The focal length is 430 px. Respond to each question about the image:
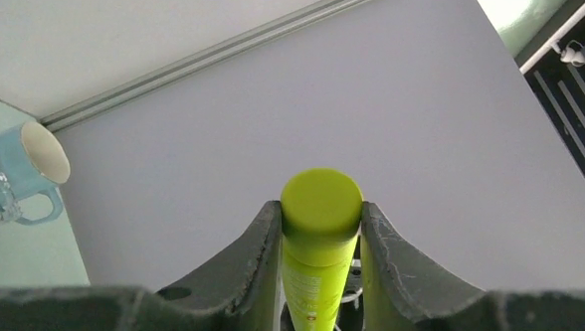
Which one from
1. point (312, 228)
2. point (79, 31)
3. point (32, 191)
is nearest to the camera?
point (312, 228)

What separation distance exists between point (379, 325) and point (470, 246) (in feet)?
2.592

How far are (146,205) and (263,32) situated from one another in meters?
0.425

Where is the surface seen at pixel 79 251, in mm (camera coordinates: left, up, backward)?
(371, -151, -783)

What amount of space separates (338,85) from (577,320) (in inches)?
34.44

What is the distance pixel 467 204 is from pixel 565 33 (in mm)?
1963

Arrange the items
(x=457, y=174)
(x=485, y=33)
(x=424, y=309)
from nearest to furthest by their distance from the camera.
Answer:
(x=424, y=309)
(x=457, y=174)
(x=485, y=33)

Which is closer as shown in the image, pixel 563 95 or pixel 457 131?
pixel 457 131

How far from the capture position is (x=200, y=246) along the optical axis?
0.839m

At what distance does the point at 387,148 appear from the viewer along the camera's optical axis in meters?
0.848

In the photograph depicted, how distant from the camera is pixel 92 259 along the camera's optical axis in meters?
0.850

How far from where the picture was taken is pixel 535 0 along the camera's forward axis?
1932mm

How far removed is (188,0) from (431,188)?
566 millimetres

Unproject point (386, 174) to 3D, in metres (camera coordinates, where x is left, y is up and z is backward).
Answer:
(-0.188, -0.018, -0.838)

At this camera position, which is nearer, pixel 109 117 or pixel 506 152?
pixel 506 152

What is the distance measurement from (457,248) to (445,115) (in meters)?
0.269

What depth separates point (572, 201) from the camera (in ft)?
2.606

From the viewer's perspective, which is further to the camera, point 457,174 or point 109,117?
point 109,117

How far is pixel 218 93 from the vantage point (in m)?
0.901

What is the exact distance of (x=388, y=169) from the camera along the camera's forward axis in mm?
839

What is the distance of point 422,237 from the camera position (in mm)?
806

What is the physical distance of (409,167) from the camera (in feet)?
2.744

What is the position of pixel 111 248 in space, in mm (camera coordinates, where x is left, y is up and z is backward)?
(343, -158, -852)
